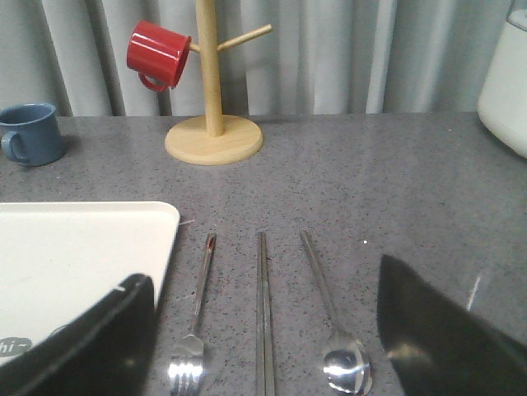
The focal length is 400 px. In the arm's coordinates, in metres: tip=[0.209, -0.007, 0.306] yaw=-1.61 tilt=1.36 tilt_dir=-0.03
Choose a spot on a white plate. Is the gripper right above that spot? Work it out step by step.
White plate: at (67, 252)
Going straight down, the gripper lands: below the image
Error right in the image ≈ -0.215 m
Error up in the image ≈ 0.236 m
Image right, in the arm's axes = (cos(yaw), sin(yaw)) = (cos(-1.61), sin(-1.61)) = (-0.039, -0.999)
Image up, in the arm's axes = (-sin(yaw), cos(yaw)) = (0.999, -0.039)
Move = error right * image right + error up * image up = -0.215 * (-0.039, -0.999) + 0.236 * (0.999, -0.039) = (0.244, 0.206) m
Target = tip + move = (0.209, -0.007) + (0.244, 0.206) = (0.453, 0.199) m
Distance to move = sqrt(0.244^2 + 0.206^2) = 0.319 m
Lined up (within 0.02 m)? 0.319 >= 0.02, so no
